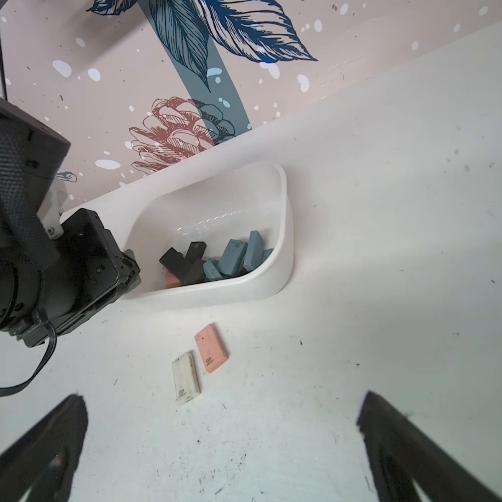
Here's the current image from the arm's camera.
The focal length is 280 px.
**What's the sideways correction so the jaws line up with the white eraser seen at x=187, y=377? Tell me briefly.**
Probably 0.038 m to the left.

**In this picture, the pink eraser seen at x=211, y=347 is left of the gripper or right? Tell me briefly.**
Left.

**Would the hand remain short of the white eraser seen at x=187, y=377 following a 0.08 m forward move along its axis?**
Yes

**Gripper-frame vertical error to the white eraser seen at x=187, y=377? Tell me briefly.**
It's 0.167 m down.

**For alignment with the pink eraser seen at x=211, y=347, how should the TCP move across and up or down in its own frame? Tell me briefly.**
You'd move 0.013 m to the left and 0.144 m down.

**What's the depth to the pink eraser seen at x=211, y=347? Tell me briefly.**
It's roughly 0.313 m from the lens.

